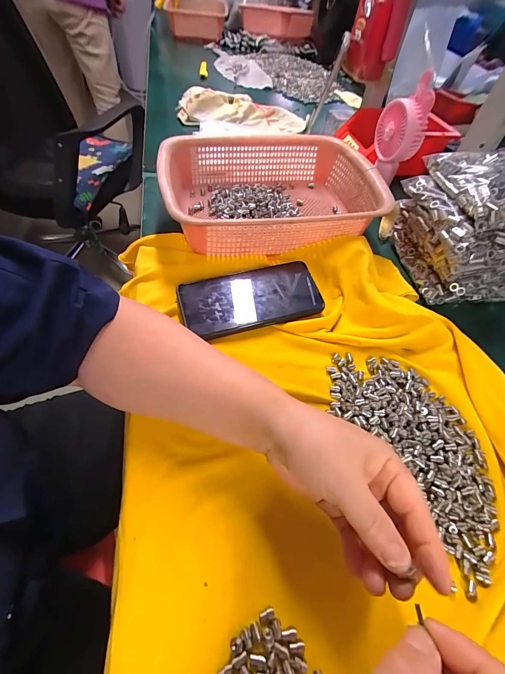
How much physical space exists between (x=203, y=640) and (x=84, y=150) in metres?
1.413

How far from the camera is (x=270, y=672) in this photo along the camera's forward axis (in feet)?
0.637

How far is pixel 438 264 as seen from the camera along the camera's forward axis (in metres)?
0.380

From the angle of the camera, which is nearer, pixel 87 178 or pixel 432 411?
pixel 432 411

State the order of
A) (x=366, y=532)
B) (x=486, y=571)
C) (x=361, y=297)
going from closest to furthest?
(x=366, y=532) < (x=486, y=571) < (x=361, y=297)

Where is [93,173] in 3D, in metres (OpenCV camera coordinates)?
(-0.535, -0.549, 1.040)

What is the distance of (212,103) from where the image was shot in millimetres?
652

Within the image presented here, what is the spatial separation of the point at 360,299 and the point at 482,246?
5.19 inches

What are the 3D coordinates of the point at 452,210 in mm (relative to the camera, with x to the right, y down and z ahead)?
(224, -141, 346)

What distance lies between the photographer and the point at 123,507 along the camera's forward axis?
0.790ft

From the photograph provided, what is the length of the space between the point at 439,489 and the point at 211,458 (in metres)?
0.197

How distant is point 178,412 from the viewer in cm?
24.7

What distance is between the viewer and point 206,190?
491 millimetres

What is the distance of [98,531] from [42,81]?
0.932 metres

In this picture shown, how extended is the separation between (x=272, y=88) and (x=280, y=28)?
36.5 cm

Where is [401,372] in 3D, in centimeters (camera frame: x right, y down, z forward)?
(16.1, 3.9, 33.4)

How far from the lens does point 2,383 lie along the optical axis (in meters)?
0.210

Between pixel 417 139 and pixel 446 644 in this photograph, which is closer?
pixel 446 644

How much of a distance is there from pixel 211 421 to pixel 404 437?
18.4 cm

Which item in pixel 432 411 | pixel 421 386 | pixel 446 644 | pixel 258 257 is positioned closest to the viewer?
pixel 446 644

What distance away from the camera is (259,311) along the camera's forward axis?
353 mm

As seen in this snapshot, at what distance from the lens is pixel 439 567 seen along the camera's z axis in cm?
16.3

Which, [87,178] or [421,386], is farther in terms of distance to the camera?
[87,178]
